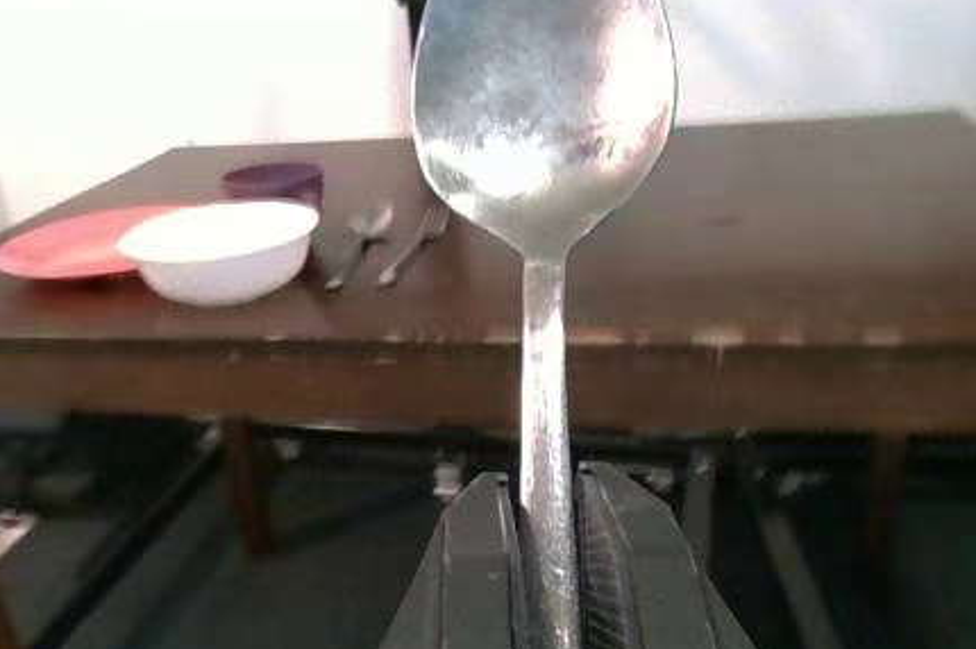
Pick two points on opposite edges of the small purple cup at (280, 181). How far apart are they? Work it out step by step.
Physical span ≈ 9.2 cm
Edge pixels: (224, 175), (323, 187)
Span in pixels = √((323 - 224)² + (187 - 175)²) = 100 px
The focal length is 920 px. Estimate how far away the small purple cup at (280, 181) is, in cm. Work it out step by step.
Depth = focal length × physical span / span in pixels = 920 × 9.2 / 100 = 84.6 cm
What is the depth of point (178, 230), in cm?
76.3
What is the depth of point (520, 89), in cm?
13.5
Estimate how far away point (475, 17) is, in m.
0.138
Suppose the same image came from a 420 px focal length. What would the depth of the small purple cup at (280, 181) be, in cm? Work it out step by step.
Depth = focal length × physical span / span in pixels = 420 × 9.2 / 100 = 38.6 cm
